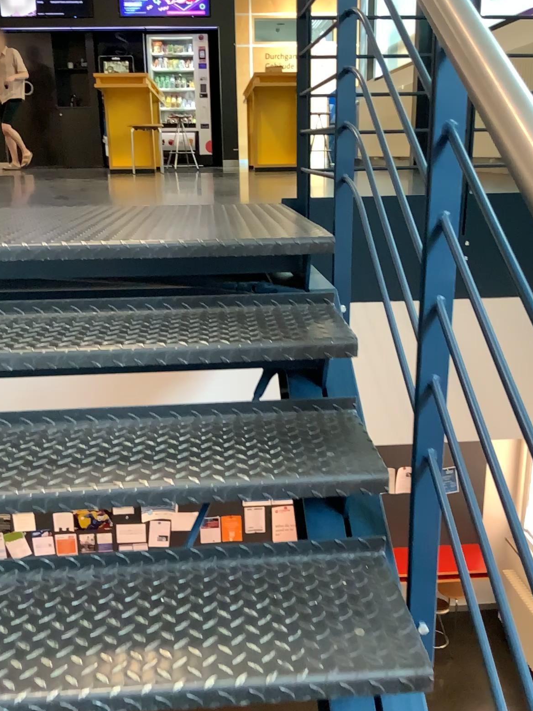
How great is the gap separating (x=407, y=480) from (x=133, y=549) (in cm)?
52

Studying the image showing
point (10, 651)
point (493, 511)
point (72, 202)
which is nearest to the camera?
point (493, 511)

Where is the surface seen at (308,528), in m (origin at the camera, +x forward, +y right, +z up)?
(1.35, 0.08, -0.32)

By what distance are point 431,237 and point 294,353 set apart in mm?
450

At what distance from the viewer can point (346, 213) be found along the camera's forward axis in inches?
71.5

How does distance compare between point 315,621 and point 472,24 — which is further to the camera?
point 315,621

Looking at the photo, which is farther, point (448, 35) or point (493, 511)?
point (493, 511)

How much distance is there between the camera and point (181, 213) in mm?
2335

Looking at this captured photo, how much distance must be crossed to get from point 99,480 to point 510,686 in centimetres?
73

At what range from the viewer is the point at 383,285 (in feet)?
5.16

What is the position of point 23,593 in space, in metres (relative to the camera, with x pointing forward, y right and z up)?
(1.22, -0.41, -0.40)

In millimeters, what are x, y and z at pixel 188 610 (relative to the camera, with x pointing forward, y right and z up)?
(1179, -127, -416)

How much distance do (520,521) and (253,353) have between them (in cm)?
75

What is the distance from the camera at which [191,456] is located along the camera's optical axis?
1367 mm

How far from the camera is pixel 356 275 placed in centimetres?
171

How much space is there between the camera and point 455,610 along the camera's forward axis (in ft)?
3.92

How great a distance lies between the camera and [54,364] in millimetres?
1510

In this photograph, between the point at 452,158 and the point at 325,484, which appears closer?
the point at 452,158

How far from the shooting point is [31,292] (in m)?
1.92

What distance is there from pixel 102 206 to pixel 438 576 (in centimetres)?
187

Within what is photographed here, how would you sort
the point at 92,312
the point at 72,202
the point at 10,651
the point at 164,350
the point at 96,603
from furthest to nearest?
1. the point at 72,202
2. the point at 92,312
3. the point at 164,350
4. the point at 96,603
5. the point at 10,651

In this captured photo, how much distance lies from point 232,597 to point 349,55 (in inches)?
54.6

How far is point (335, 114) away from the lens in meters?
1.94
